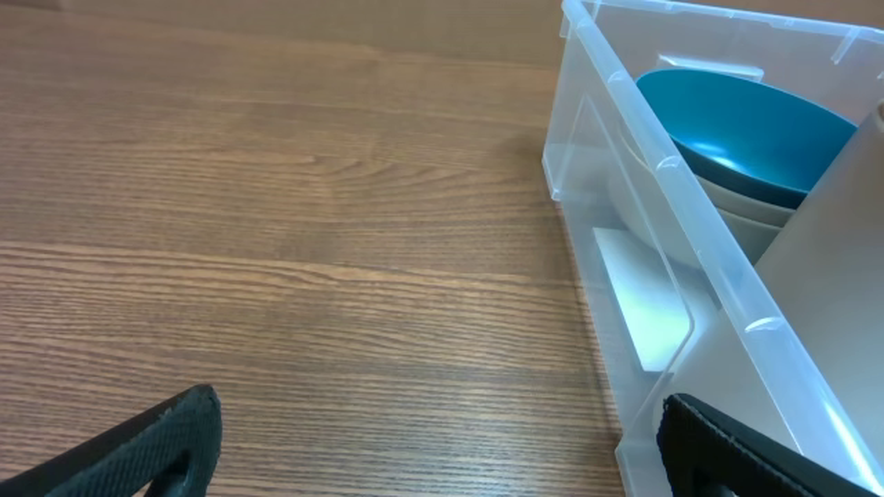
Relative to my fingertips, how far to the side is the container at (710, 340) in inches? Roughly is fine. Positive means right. 4
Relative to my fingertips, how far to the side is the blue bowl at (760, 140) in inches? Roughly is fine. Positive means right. 10
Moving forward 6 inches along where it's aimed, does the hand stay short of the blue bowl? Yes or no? Yes.
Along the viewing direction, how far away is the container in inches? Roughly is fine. 6
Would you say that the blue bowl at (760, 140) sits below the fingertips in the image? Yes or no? No.
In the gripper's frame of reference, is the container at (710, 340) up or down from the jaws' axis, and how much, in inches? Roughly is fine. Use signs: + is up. -1
